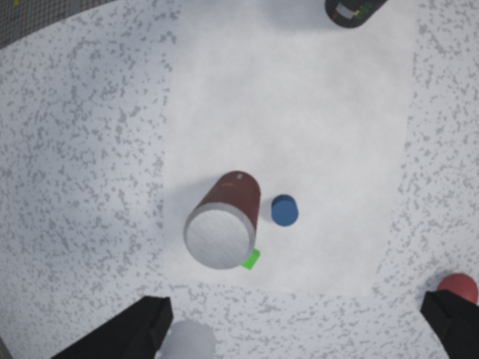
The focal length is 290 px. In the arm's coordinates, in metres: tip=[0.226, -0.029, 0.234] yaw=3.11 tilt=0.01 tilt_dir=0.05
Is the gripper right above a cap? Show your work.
Cap: pixel (284, 210)
Spot straight below the gripper: (281, 179)
Offset right in the image ≈ 0.003 m
Offset up in the image ≈ -0.027 m
Image right, in the arm's axes = (cos(yaw), sin(yaw)) = (cos(3.11), sin(3.11)) = (-1.000, 0.032)
Image up, in the arm's axes = (-sin(yaw), cos(yaw)) = (-0.032, -1.000)
Move = offset right × image right + offset up × image up = 0.003 × (-1.000, 0.032) + (-0.027) × (-0.032, -1.000) = (-0.002, 0.027) m
Goal = tip + move = (0.226, -0.029) + (-0.002, 0.027) = (0.224, -0.002) m
Length of the move = √((-0.002)² + 0.027²) = 0.027 m
Lined up (within 0.02 m)? 0.027 ≥ 0.02, so no
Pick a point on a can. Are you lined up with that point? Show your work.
Can: pixel (225, 222)
Spot straight below the gripper: (281, 179)
Offset right in the image ≈ -0.043 m
Offset up in the image ≈ -0.001 m
Image right, in the arm's axes = (cos(yaw), sin(yaw)) = (cos(3.11), sin(3.11)) = (-1.000, 0.032)
Image up, in the arm's axes = (-sin(yaw), cos(yaw)) = (-0.032, -1.000)
Move = offset right × image right + offset up × image up = -0.043 × (-1.000, 0.032) + (-0.001) × (-0.032, -1.000) = (0.043, 0.000) m
Goal = tip + move = (0.226, -0.029) + (0.043, 0.000) = (0.269, -0.029) m
Length of the move = √(0.043² + 0.000²) = 0.043 m
Lined up (within 0.02 m)? 0.043 ≥ 0.02, so no
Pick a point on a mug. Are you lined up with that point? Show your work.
Mug: pixel (188, 342)
Spot straight below the gripper: (281, 179)
Offset right in the image ≈ -0.117 m
Offset up in the image ≈ -0.208 m
Image right, in the arm's axes = (cos(yaw), sin(yaw)) = (cos(3.11), sin(3.11)) = (-1.000, 0.032)
Image up, in the arm's axes = (-sin(yaw), cos(yaw)) = (-0.032, -1.000)
Move = offset right × image right + offset up × image up = -0.117 × (-1.000, 0.032) + (-0.208) × (-0.032, -1.000) = (0.124, 0.204) m
Goal = tip + move = (0.226, -0.029) + (0.124, 0.204) = (0.350, 0.175) m
Length of the move = √(0.124² + 0.204²) = 0.239 m
Lined up (within 0.02 m)? 0.239 ≥ 0.02, so no
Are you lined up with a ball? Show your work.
Ball: pixel (461, 285)
Spot straight below the gripper: (281, 179)
Offset right in the image ≈ 0.240 m
Offset up in the image ≈ -0.130 m
Image right, in the arm's axes = (cos(yaw), sin(yaw)) = (cos(3.11), sin(3.11)) = (-1.000, 0.032)
Image up, in the arm's axes = (-sin(yaw), cos(yaw)) = (-0.032, -1.000)
Move = offset right × image right + offset up × image up = 0.240 × (-1.000, 0.032) + (-0.130) × (-0.032, -1.000) = (-0.236, 0.138) m
Goal = tip + move = (0.226, -0.029) + (-0.236, 0.138) = (-0.010, 0.109) m
Length of the move = √((-0.236)² + 0.138²) = 0.273 m
Lined up (within 0.02 m)? 0.273 ≥ 0.02, so no
